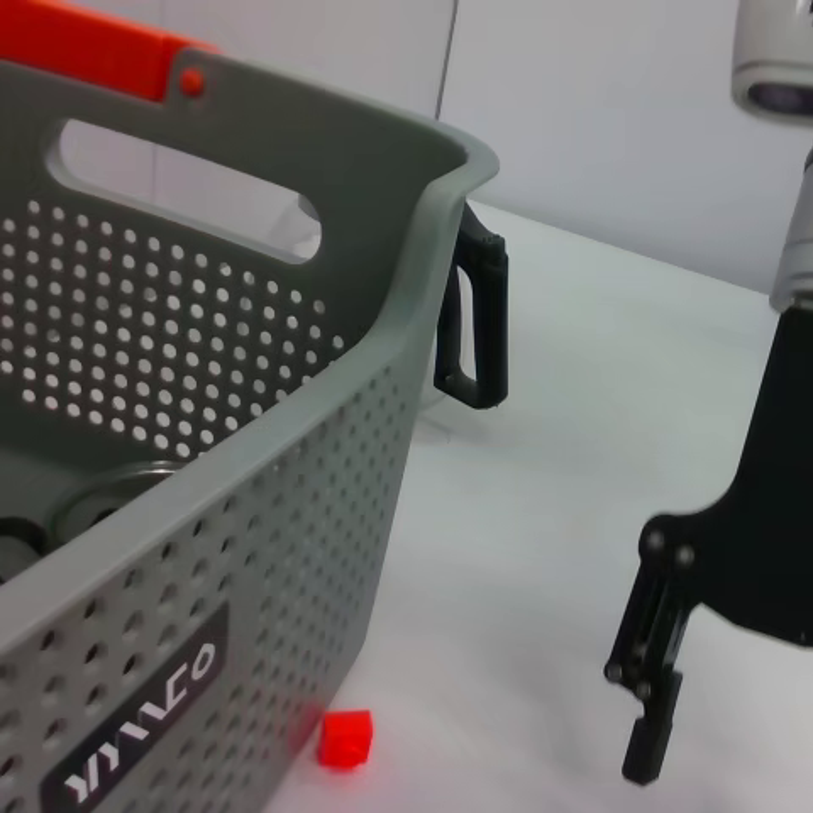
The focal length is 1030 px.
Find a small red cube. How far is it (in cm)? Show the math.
Pixel: (346, 739)
Edge pixels: (344, 708), (344, 771)
Apparent size = 771 - 708 = 63 px
Physical size ≈ 2.0 cm
Distance from the camera = focal length × physical size / apparent size = 1030 × 2.0 / 63 = 32.7 cm
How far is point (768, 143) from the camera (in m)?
0.87
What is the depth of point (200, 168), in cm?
64.3
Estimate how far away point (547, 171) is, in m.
0.94
